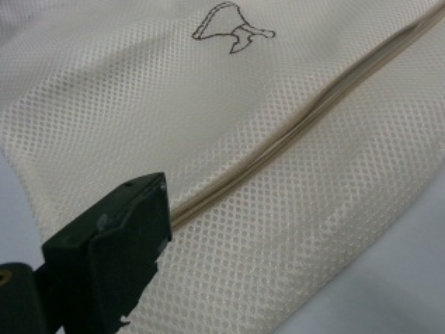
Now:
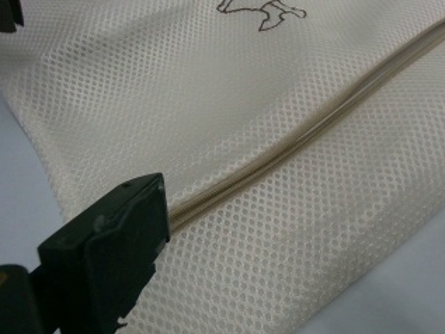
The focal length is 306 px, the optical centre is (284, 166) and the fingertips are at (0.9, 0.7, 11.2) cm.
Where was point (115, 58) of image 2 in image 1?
[96, 90]
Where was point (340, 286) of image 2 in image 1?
[315, 285]
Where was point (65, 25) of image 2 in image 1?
[47, 64]
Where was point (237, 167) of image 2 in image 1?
[215, 178]
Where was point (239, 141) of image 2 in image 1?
[215, 153]
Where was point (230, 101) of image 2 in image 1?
[206, 119]
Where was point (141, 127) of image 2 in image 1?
[120, 152]
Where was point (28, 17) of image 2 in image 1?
[14, 59]
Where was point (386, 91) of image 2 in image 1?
[349, 101]
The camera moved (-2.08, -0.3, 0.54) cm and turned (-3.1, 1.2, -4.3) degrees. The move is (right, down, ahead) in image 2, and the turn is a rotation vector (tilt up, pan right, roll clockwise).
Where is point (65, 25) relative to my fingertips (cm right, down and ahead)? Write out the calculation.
Same point in image 1: (47, 64)
Lens distortion: small
Corrected for the turn = (47, 64) rotated by (3.1, -1.2, 4.3) degrees = (41, 25)
Parallax in x = 41 - 65 = -24 px
Pixels from centre = 41 - 284 = -243 px
Depth = (focal length × move right - pixels from centre × move ahead) / parallax = (306 × (-2.08) - (-243) × 0.54) / (-24) = (-636.48 - (-131.22)) / (-24) = -505.26 / (-24) = 21.1 cm
Right of the camera ≈ -15.3 cm
Down from the camera ≈ -9.8 cm
From the fingertips = (right, down, depth) - fingertips = (-15.3, -9.8, 21.1) - (0.9, 0.7, 11.2) = (-16.2, -10.5, 9.9) cm
Would closing now pinch that exact spot? no
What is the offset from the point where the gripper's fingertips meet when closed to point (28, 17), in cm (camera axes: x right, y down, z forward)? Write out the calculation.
Same point in image 1: (14, 59)
Lens distortion: small
Corrected for the turn = (14, 59) rotated by (3.1, -1.2, 4.3) degrees = (6, 17)
Parallax in x = 6 - 28 = -22 px
Pixels from centre = 6 - 284 = -278 px
Depth = (focal length × move right - pixels from centre × move ahead) / parallax = (306 × (-2.08) - (-278) × 0.54) / (-22) = (-636.48 - (-150.12)) / (-22) = -486.36 / (-22) = 22.1 cm
Right of the camera ≈ -18.6 cm
Down from the camera ≈ -10.9 cm
From the fingertips = (right, down, depth) - fingertips = (-18.6, -10.9, 22.1) - (0.9, 0.7, 11.2) = (-19.5, -11.6, 10.9) cm
Would closing now pinch that exact spot? no
